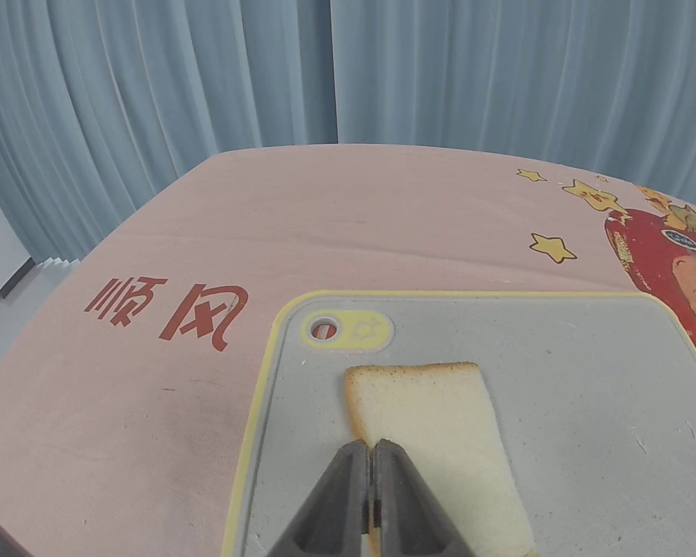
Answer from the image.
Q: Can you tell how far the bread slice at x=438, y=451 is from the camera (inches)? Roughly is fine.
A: Depth: 3 in.
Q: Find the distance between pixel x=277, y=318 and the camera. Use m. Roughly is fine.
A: Looks like 0.15 m.
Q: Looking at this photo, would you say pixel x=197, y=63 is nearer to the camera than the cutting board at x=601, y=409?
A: No
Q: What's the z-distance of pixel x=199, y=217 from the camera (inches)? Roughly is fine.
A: Around 10 in.
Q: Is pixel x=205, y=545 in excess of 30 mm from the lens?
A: Yes
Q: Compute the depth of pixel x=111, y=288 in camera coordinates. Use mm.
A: Pixel x=111, y=288 sits about 188 mm away.
